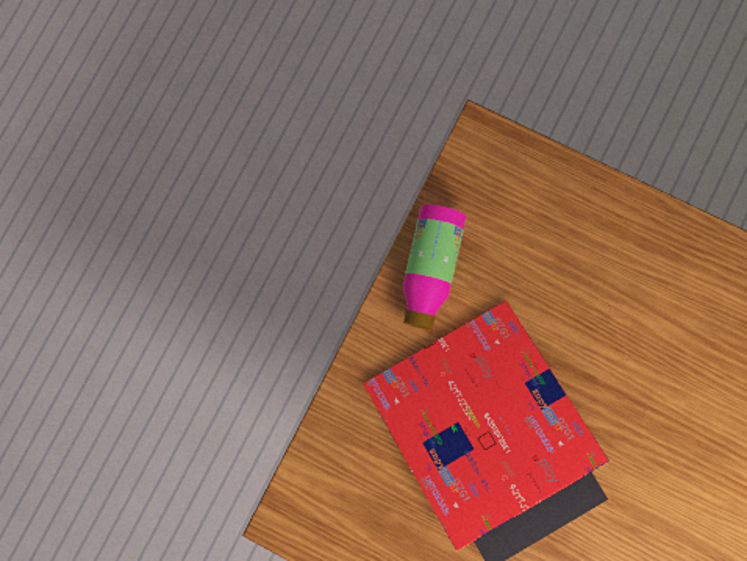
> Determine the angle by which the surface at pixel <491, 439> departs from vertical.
80°
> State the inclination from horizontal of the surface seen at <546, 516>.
0°
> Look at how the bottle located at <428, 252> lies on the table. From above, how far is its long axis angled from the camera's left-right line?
77°
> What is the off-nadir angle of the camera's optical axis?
8°
